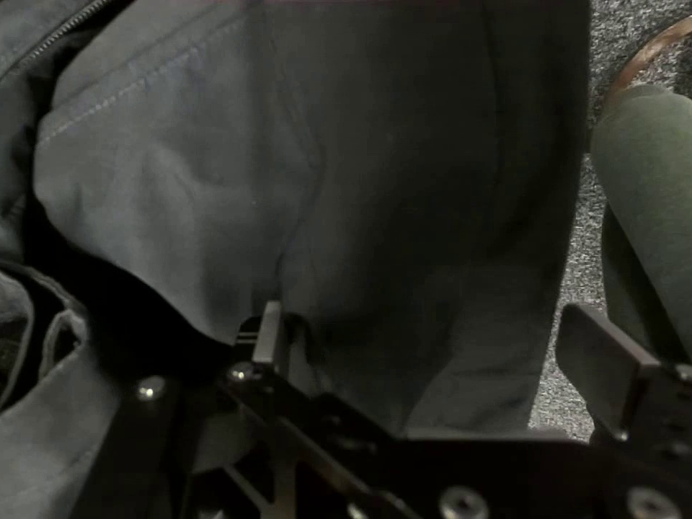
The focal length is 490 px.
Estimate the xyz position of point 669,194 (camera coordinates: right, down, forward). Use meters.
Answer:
(0.209, -0.042, 0.329)

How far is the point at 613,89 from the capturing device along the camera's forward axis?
70.4 cm

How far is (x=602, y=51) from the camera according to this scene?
72.9cm

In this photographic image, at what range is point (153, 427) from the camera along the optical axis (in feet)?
0.311

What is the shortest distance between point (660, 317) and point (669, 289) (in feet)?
0.068

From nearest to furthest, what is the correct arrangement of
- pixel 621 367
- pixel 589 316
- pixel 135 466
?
pixel 135 466
pixel 621 367
pixel 589 316

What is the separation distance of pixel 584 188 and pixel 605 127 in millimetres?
453

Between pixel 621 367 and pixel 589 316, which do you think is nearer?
pixel 621 367

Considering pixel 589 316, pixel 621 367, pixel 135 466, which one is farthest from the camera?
pixel 589 316

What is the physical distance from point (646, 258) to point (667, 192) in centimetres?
5.0

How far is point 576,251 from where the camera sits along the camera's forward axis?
927 mm

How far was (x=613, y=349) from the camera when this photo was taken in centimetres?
13.1

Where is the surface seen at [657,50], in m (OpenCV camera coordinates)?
(0.397, -0.267, 0.649)

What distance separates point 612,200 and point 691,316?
0.146 metres

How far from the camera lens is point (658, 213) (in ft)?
1.070

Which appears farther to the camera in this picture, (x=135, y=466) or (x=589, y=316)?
(x=589, y=316)

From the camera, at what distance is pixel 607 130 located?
42.9cm

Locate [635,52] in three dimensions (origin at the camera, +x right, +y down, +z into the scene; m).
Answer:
(0.381, -0.273, 0.668)

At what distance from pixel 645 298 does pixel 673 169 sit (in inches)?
3.77

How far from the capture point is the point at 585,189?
2.806ft

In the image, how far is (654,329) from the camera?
11.76 inches

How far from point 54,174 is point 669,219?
1.100 feet
